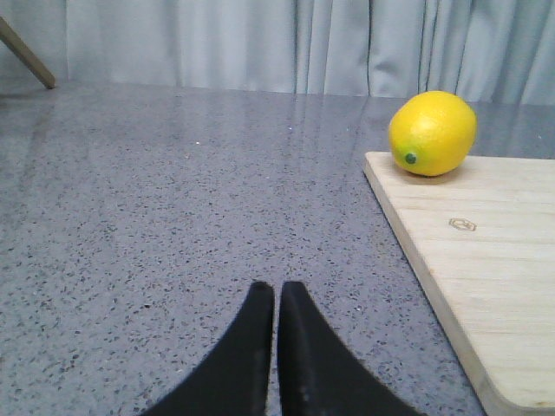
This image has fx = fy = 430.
the lemon located at <433, 133> distance from lens ... 0.326 metres.
lens-to-point at <460, 172> distance ... 0.373 metres.
deeper object, the point at <19, 316> vs the point at <340, 161> ... The point at <340, 161>.
farther item, the point at <185, 63> vs the point at <350, 369> ... The point at <185, 63>.
depth at the point at <137, 128> ... 0.501 metres.
the point at <224, 299> distance from viewpoint ... 0.237 metres.
